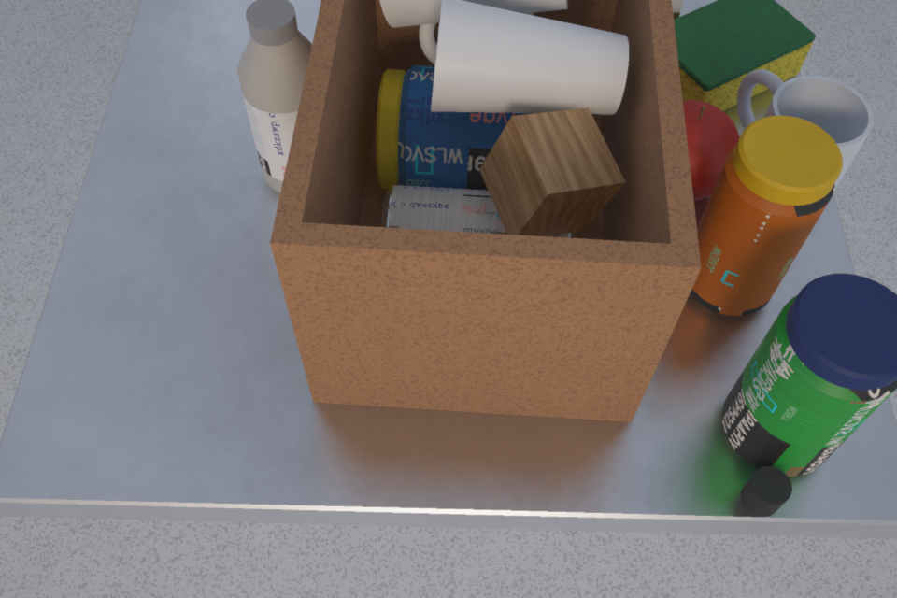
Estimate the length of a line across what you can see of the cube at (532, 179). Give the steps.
Actual size ≈ 7.4 cm
Edge pixels: (491, 197), (608, 147)
Apparent size = √((608 − 491)² + (197 − 147)²) = 127 px
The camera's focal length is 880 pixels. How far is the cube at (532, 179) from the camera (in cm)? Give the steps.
Depth = focal length × actual size / apparent size = 880 × 7.4 / 127 = 51.3 cm
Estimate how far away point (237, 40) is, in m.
0.728
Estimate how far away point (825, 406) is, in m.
0.446
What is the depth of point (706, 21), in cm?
68.7
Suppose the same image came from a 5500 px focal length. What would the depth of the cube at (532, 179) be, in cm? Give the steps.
Depth = focal length × actual size / apparent size = 5500 × 7.4 / 127 = 320.5 cm
